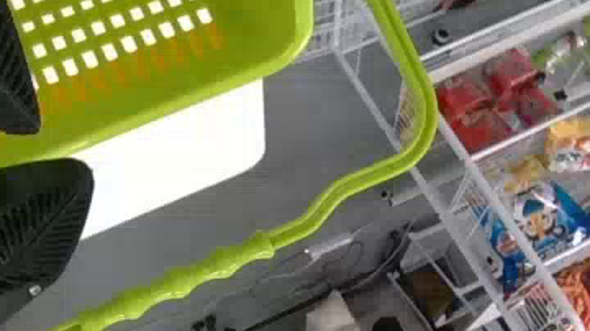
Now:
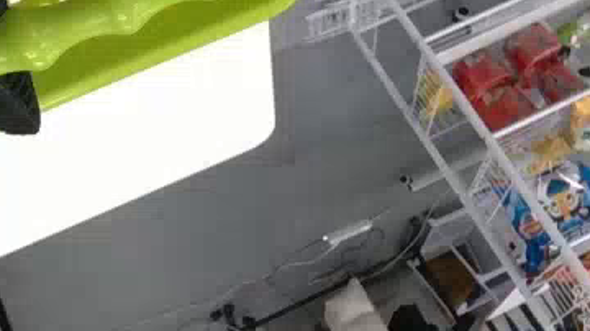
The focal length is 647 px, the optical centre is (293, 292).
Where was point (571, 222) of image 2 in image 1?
[545, 240]
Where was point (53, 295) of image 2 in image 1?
[36, 306]
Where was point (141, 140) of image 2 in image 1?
[138, 164]
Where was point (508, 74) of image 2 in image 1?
[486, 97]
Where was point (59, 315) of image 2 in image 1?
[42, 326]
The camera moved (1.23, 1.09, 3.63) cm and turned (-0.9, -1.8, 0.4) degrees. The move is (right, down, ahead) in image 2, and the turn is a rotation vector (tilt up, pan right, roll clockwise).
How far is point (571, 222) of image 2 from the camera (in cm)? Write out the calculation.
Match in image 1: (545, 240)
Lens distortion: small
Corrected for the turn = (545, 240) rotated by (0.9, 1.8, -0.4) degrees = (569, 227)
Disparity in y = 227 - 222 = 5 px, too small to triangulate
Estimated depth ~ 143.6 cm
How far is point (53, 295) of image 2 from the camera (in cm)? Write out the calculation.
Match in image 1: (36, 306)
Lens distortion: small
Corrected for the turn = (36, 306) rotated by (0.9, 1.8, -0.4) degrees = (59, 297)
Disparity in x = 59 - 53 = 6 px, too small to triangulate
Estimated depth ~ 247.0 cm
